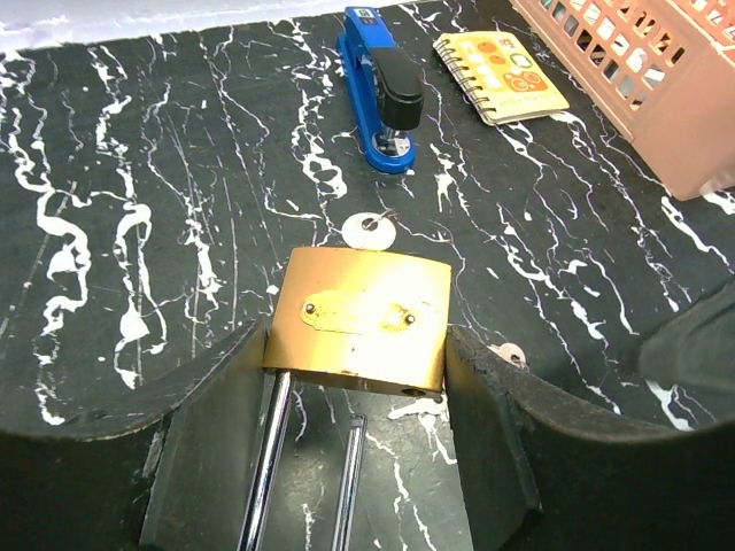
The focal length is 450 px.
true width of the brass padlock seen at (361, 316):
2.2in
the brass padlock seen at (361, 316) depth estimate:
5.6in
